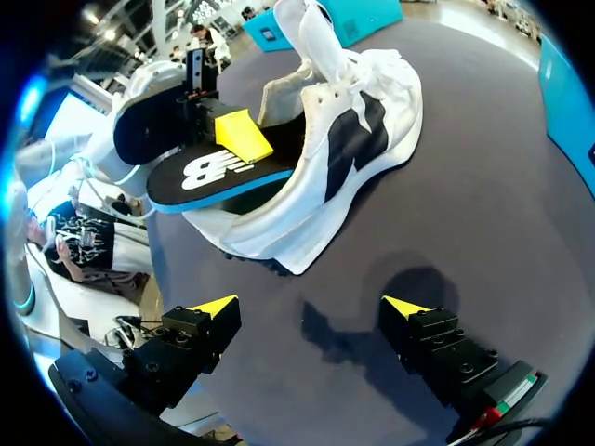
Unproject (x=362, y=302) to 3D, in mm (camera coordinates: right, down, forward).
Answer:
(45, 65, 159)

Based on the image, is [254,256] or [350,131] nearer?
[350,131]

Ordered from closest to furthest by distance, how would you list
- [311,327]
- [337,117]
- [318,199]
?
[337,117] < [318,199] < [311,327]

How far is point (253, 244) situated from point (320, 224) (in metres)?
0.06

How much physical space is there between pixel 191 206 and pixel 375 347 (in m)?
0.17

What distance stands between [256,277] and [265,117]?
0.543 ft

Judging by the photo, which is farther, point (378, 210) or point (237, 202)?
point (378, 210)

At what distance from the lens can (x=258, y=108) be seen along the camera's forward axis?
313 millimetres

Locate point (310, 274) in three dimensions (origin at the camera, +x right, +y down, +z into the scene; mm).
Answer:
(-1, 45, 186)

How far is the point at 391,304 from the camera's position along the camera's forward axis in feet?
0.31

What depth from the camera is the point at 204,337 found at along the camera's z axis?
63mm

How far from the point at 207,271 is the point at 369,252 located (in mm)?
219

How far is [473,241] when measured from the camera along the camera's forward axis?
13.0 cm

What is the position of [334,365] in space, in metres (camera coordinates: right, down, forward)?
(0.022, 0.129, 0.151)

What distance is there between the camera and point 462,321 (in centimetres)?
11.6

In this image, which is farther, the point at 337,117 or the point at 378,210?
the point at 378,210

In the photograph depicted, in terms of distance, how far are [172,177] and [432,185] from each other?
211 mm

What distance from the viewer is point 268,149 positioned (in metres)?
0.12

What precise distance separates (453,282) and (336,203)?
0.408ft

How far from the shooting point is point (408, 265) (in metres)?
0.15

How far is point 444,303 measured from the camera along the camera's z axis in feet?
0.42

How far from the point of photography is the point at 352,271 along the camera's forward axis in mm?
170

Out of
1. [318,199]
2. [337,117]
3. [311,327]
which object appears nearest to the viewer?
[337,117]
